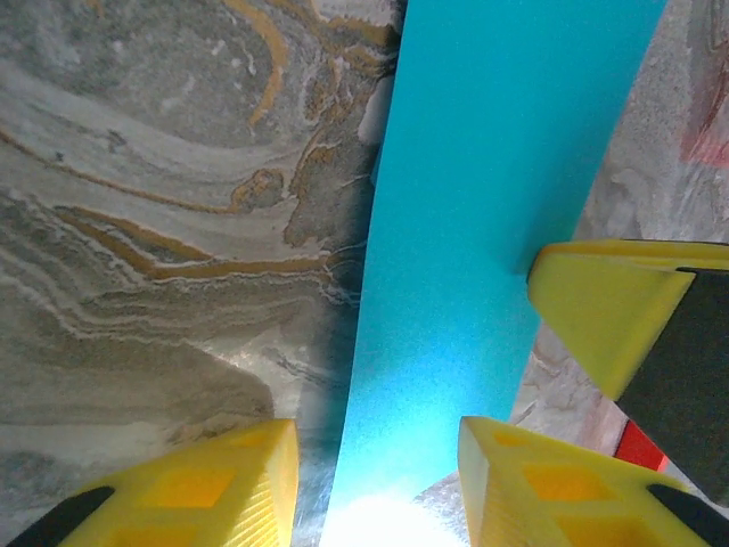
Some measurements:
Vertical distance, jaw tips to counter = 17 millimeters
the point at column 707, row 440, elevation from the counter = 61 millimeters
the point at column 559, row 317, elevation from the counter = 22 millimeters
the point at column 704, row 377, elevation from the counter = 56 millimeters
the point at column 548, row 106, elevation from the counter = 0 millimeters
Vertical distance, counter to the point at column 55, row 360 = 0 millimeters
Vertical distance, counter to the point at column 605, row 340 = 36 millimeters
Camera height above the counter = 67 millimeters
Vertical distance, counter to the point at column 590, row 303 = 29 millimeters
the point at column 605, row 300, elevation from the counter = 32 millimeters
